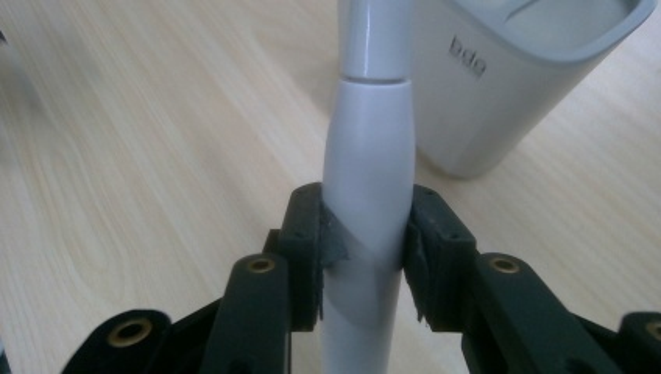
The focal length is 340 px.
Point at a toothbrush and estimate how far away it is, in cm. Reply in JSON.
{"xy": [370, 142], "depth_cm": 7.8}
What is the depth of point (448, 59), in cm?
15.9
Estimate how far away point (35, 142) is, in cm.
24.2
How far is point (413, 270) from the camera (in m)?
0.087
